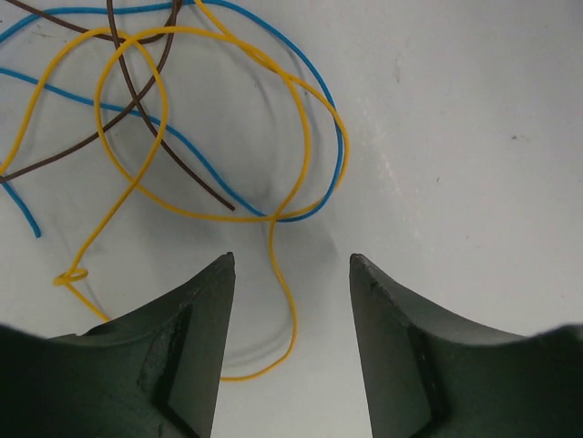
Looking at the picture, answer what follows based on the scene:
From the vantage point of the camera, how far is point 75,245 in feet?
0.516

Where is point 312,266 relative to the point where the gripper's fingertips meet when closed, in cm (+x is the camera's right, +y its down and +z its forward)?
(1.1, 0.4, 2.2)

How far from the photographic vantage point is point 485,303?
0.187m

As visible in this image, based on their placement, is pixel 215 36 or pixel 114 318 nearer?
pixel 215 36

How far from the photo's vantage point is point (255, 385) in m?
0.184

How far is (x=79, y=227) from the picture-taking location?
0.511ft

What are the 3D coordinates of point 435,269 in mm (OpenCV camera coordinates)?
(71, 24, 179)

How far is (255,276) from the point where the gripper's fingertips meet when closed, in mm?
28

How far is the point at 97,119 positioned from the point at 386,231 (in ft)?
0.446

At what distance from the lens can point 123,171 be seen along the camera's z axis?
0.151m

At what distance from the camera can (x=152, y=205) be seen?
0.157 metres

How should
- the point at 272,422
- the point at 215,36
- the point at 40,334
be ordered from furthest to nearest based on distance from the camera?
the point at 272,422, the point at 40,334, the point at 215,36

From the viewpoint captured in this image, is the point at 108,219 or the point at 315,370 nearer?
the point at 108,219

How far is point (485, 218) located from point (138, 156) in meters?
0.165

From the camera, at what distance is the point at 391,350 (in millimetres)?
87

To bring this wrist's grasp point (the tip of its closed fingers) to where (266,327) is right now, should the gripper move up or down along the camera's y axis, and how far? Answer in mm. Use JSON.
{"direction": "down", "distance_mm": 34}

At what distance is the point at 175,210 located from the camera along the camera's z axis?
15.0 centimetres

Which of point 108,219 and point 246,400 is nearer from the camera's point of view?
point 108,219

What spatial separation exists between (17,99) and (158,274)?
0.091 m

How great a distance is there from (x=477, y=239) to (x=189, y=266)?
0.466 feet

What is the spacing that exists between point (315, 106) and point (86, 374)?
0.133 meters

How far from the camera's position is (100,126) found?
0.476 ft

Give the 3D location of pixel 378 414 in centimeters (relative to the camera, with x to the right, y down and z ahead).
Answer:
(2.4, 5.5, 10.2)

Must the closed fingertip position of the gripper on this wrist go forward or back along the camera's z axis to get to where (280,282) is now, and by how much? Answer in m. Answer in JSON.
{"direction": "forward", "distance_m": 0.022}

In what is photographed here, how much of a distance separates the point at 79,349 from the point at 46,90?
14.1 cm

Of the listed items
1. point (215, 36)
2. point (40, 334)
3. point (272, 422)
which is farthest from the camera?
point (272, 422)

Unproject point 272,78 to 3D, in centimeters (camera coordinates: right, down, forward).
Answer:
(-0.9, -6.1, 15.0)
